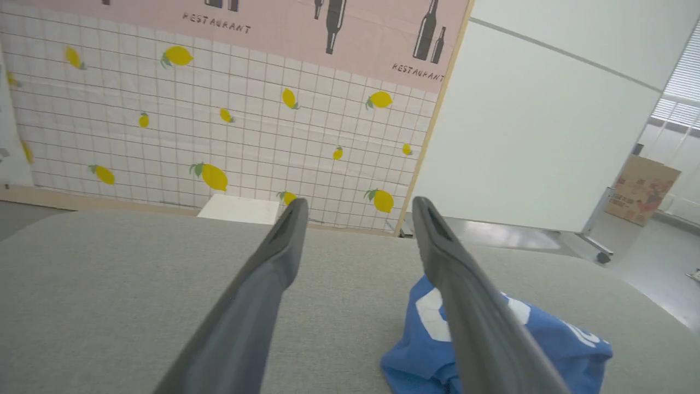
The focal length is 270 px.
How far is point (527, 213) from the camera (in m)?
1.35
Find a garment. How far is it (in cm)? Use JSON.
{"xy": [419, 367], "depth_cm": 21.7}
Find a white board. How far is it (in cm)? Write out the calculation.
Position in the image: (543, 116)
Edge pixels: (505, 223), (565, 55)
Apparent size = √((565 - 505)² + (223 - 55)²) = 178 px
Actual size ≈ 77.9 cm
Depth = focal length × actual size / apparent size = 270 × 77.9 / 178 = 118.2 cm
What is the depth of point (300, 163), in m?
0.90
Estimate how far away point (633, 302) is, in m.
0.46
